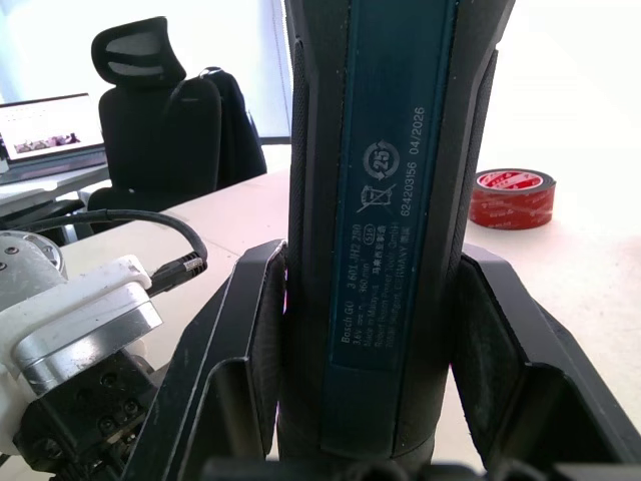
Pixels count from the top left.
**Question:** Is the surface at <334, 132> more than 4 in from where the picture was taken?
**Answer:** No.

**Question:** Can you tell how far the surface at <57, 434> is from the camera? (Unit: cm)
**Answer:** Roughly 13.4 cm from the viewpoint.

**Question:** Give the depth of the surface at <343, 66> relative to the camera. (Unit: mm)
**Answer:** Around 62 mm.

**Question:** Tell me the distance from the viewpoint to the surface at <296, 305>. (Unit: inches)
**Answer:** It's roughly 3.0 in from the lens.

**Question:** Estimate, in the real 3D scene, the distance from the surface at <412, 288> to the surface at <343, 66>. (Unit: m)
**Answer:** Roughly 0.039 m in a straight line.

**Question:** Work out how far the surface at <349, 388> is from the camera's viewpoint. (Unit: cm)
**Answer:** It's 7.7 cm away.

